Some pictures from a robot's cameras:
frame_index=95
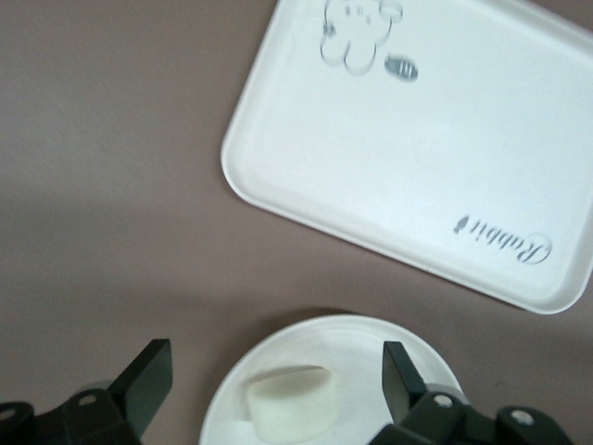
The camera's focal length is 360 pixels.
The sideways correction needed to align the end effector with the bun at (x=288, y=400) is 0.003 m right.
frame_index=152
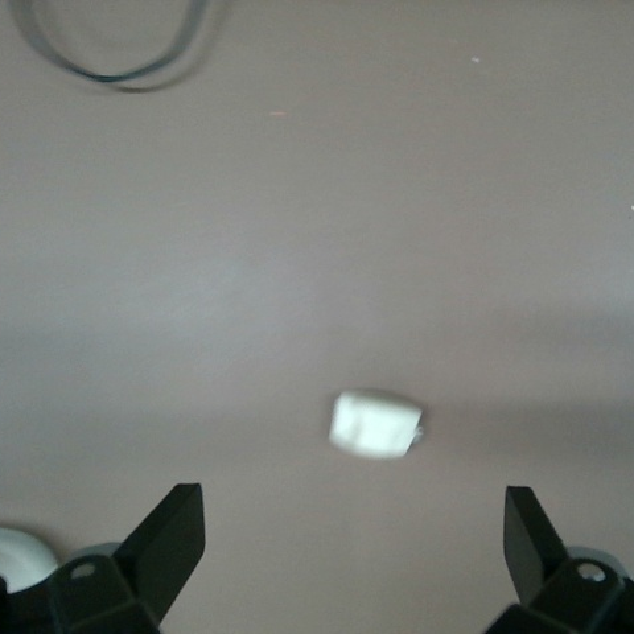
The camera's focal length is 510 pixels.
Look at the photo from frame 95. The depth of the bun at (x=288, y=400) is 0.241 m.
